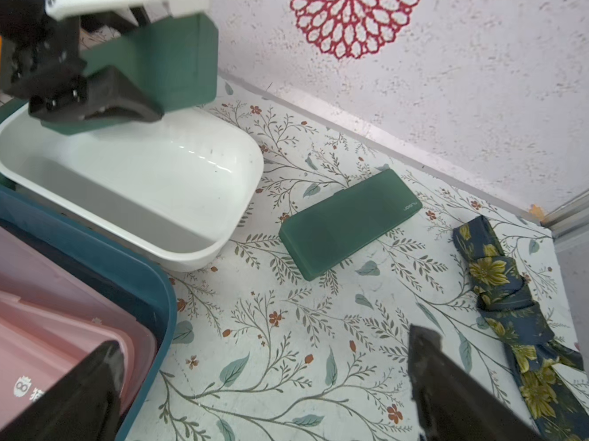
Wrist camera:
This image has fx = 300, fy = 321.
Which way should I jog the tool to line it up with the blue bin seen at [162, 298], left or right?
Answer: The blue bin seen at [162, 298]? left.
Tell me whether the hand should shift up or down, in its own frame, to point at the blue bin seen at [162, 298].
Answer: Go down.
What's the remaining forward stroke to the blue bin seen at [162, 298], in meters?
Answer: About 0.121 m.
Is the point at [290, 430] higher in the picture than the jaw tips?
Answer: No.
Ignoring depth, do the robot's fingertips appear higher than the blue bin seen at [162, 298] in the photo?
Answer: No.
